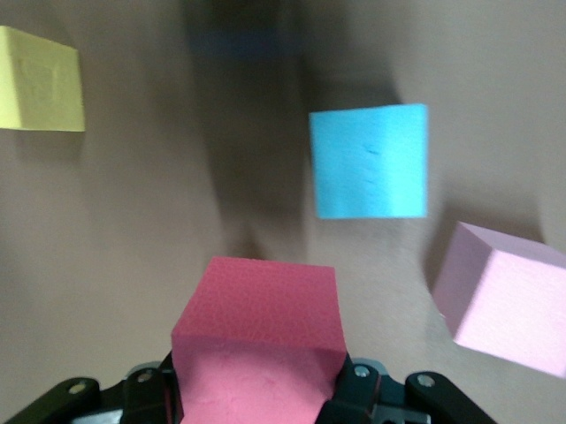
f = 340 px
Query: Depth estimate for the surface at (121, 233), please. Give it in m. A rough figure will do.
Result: 0.29
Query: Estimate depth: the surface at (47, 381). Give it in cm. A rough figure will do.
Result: 35
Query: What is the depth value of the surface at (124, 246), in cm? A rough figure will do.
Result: 30
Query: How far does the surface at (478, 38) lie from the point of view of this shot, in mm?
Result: 212
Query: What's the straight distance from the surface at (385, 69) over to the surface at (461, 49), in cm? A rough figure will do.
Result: 5
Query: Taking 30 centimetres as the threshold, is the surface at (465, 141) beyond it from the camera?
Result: No.
